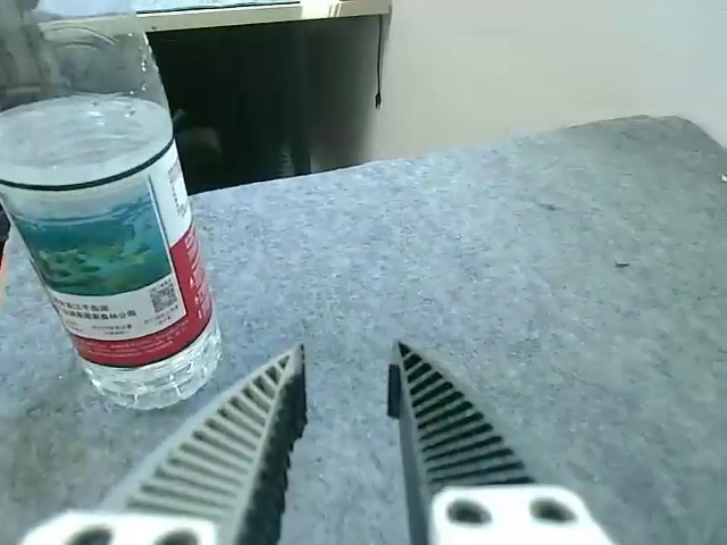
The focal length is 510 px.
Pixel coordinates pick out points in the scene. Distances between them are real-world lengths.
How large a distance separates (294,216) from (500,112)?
381 mm

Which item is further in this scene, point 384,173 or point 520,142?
point 520,142

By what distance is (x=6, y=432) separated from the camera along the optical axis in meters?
0.219

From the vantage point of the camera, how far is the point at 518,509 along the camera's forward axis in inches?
2.88

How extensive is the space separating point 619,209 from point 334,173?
214 mm

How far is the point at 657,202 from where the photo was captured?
0.387 metres

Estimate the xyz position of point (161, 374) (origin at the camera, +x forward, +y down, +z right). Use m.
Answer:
(0.214, 0.041, -0.083)

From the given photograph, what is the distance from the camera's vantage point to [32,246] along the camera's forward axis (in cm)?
16.8

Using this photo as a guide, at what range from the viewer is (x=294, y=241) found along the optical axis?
0.332 metres

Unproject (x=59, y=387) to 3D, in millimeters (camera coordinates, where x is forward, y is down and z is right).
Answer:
(237, 52, -140)

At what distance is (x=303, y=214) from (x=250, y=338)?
0.118 metres

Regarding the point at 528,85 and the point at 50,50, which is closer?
the point at 50,50

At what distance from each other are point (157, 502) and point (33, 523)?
158 millimetres

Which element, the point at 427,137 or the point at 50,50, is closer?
the point at 50,50

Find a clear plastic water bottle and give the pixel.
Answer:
(108, 251)

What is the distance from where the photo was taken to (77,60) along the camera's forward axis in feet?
0.459

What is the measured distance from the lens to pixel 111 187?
157mm

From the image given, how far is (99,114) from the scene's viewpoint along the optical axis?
0.482 feet
